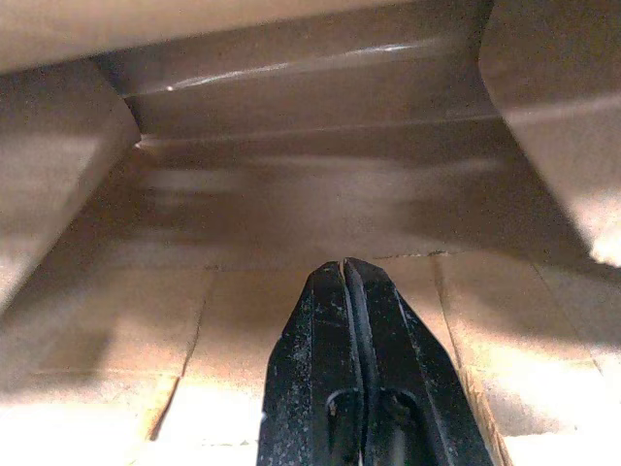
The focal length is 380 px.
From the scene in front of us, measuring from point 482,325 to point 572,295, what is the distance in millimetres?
28

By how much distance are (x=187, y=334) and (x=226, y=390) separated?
0.080 feet

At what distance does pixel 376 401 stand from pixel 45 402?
0.096m

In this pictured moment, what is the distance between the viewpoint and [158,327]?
120 mm

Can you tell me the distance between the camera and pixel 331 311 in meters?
0.075

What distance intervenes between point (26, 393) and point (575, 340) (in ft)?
0.495

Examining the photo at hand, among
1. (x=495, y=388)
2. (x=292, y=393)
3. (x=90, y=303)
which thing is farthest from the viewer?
(x=90, y=303)

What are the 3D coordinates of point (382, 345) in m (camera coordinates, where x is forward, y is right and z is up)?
(0.067, 0.014, -0.020)

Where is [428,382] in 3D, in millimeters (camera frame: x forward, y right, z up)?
(61, 20, -24)

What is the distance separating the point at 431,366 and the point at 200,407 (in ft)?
0.207

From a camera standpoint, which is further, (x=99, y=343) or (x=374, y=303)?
(x=99, y=343)

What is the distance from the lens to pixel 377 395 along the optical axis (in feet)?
0.201

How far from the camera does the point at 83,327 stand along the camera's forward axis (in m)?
0.123

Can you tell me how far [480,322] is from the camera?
0.105m

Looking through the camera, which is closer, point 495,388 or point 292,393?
point 292,393

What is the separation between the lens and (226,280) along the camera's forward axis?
0.134m

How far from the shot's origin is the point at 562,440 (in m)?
0.079

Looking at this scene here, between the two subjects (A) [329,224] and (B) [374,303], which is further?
(A) [329,224]

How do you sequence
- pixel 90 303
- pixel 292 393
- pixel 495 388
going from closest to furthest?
1. pixel 292 393
2. pixel 495 388
3. pixel 90 303

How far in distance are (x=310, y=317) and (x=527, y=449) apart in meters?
0.054

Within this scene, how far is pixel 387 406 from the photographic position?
60 millimetres

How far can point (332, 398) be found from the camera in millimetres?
60

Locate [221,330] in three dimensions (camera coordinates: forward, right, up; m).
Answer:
(0.117, -0.026, -0.030)
